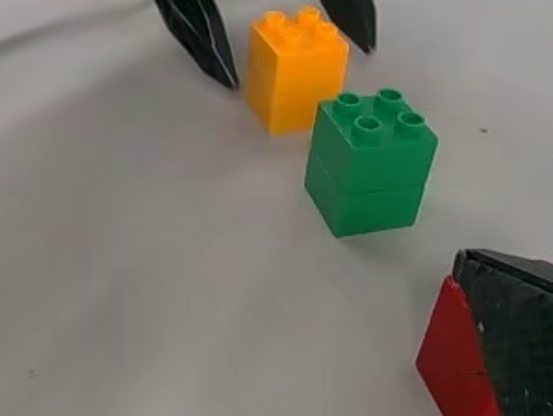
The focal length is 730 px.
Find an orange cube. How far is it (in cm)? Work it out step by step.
Pixel: (295, 52)
Edges: (296, 17), (296, 130)
Span in pixels = 130 - 17 = 113 px
Actual span: about 4.5 cm
Depth = focal length * actual span / span in pixels = 730 * 4.5 / 113 = 29.1 cm
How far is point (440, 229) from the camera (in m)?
0.259
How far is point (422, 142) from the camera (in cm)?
23.6
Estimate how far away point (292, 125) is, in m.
0.301
